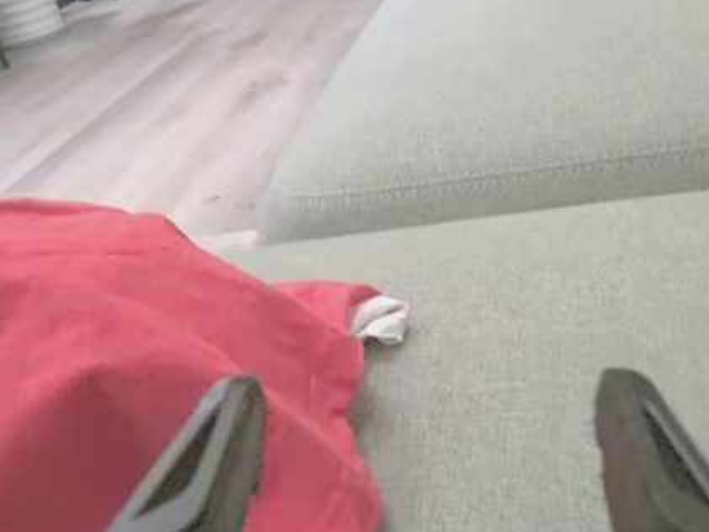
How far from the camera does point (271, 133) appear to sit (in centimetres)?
181.4

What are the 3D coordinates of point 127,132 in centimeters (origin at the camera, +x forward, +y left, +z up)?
(207.9, 54.4, 31.9)

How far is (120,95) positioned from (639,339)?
7.405ft

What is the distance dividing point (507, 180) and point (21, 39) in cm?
316.7

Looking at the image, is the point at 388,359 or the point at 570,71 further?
the point at 570,71

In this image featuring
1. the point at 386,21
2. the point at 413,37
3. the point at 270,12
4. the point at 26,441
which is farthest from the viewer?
the point at 270,12

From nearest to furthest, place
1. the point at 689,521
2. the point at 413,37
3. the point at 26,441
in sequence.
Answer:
1. the point at 689,521
2. the point at 26,441
3. the point at 413,37

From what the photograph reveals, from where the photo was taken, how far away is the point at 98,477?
0.765 ft

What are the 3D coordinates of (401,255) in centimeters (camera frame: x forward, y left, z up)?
(43.1, -2.5, 0.5)

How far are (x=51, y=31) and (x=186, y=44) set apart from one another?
0.901 m

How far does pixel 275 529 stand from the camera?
0.244 metres

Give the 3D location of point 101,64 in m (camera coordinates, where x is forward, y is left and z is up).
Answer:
(2.780, 0.802, 0.639)

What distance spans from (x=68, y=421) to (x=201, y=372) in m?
0.037

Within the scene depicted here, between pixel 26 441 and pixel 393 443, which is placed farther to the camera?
pixel 393 443

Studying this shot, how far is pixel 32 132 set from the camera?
2.271 metres

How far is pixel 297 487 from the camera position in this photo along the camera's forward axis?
0.806ft

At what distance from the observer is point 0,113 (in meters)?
2.515

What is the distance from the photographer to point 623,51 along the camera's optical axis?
65.5 centimetres

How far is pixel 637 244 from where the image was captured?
0.383 m

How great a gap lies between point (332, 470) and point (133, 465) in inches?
2.25

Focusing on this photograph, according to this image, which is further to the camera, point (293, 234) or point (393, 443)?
point (293, 234)

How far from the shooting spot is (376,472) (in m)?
0.278

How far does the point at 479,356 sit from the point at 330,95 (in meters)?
0.503
